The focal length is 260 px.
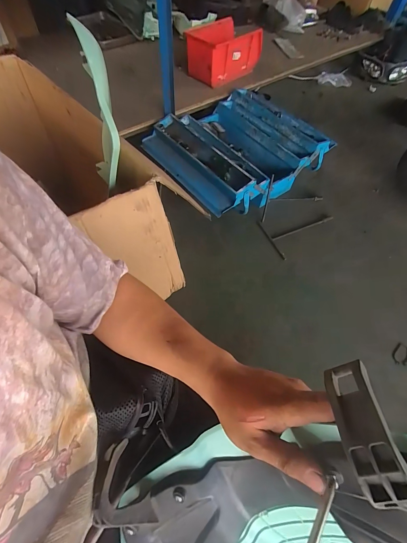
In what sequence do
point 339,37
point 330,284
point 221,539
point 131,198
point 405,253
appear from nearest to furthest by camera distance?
point 221,539
point 131,198
point 330,284
point 405,253
point 339,37

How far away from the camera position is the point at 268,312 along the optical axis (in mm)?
849

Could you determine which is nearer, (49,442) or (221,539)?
(49,442)

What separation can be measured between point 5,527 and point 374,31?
99.21 inches

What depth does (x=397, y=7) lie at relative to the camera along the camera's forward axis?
64.93 inches

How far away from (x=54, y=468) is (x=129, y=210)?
34.3cm

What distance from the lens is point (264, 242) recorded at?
94.9cm

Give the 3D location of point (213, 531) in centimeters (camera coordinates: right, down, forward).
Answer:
(1.1, 26.6, 26.6)

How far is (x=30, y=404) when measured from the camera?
0.626 feet

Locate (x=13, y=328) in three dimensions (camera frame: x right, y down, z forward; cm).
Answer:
(-12.7, 3.8, 17.8)

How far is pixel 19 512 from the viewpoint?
21.0 centimetres

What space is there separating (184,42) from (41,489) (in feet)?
5.847

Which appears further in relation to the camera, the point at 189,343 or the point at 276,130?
the point at 276,130

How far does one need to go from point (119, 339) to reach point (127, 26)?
163.7cm

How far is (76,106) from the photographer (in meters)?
0.597

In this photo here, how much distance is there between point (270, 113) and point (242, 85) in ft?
1.044

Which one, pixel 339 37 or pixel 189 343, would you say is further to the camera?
pixel 339 37

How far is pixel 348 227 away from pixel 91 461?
107.4 centimetres

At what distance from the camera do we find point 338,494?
19.9cm

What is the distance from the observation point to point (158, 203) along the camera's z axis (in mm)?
470

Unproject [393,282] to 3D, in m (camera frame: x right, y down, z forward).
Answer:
(0.653, 0.039, 0.894)

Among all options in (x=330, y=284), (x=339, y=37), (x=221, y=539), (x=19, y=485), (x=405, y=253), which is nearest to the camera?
(x=19, y=485)

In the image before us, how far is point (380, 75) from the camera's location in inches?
62.77
